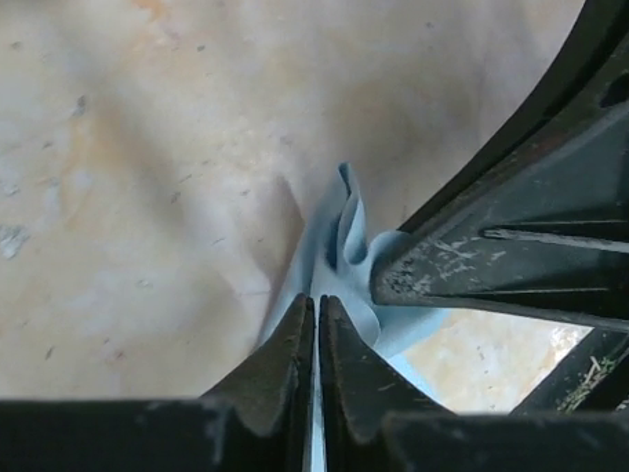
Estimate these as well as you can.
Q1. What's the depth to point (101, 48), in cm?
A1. About 16.0 cm

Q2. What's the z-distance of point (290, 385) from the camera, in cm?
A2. About 8.7 cm

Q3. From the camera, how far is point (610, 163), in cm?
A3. About 13.6 cm

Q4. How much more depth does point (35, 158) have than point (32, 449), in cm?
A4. About 12.1 cm

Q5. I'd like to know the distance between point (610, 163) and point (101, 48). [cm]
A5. About 14.5 cm

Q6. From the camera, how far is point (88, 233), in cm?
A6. About 15.9 cm

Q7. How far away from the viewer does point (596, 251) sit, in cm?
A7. About 14.7 cm

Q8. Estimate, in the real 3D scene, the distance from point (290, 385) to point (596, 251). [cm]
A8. About 10.3 cm

